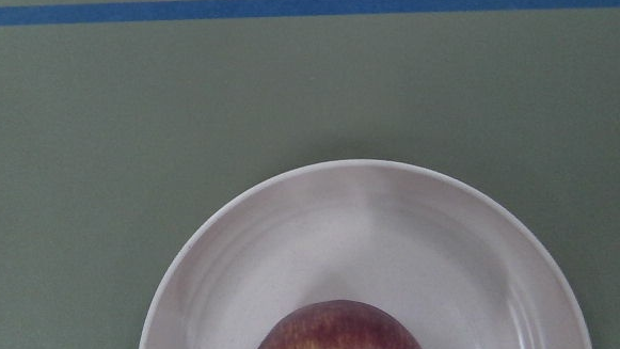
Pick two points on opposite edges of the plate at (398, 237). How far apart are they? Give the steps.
True size ≈ 18.3 cm
Edges: (156, 294), (572, 294)
Size in pixels = 572 − 156 = 416 px
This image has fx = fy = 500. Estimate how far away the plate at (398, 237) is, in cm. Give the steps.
Depth = focal length × true size / size in pixels = 500 × 18.3 / 416 = 22.0 cm
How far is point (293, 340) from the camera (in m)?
0.18
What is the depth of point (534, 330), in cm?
22.5
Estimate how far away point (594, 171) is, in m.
0.24
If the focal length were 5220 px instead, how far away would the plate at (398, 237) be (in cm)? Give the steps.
Depth = focal length × true size / size in pixels = 5220 × 18.3 / 416 = 229.6 cm
